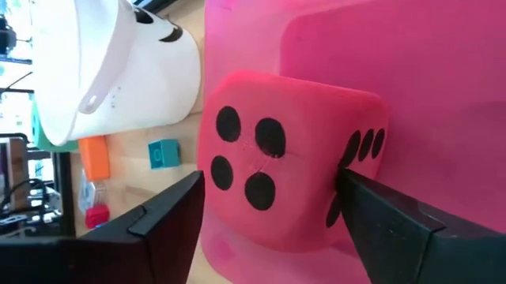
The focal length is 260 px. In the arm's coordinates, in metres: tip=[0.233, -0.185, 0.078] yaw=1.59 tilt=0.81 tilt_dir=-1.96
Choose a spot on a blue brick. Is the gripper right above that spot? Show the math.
Blue brick: at (164, 148)
Going straight down, the gripper lands at: (278, 184)
Gap right in the image ~ -0.202 m
Gap up in the image ~ -0.003 m
Image right, in the arm's axes = (cos(yaw), sin(yaw)) = (cos(1.59), sin(1.59)) = (-0.019, 1.000)
Image up, in the arm's axes = (-sin(yaw), cos(yaw)) = (-1.000, -0.019)
Move = gap right * image right + gap up * image up = -0.202 * (-0.019, 1.000) + (-0.003) * (-1.000, -0.019) = (0.007, -0.202) m
New position = tip + move = (0.233, -0.185) + (0.007, -0.202) = (0.240, -0.387) m
Length of the move = sqrt(0.007**2 + (-0.202)**2) = 0.202 m
Lined up (within 0.02 m)? 0.202 >= 0.02, so no
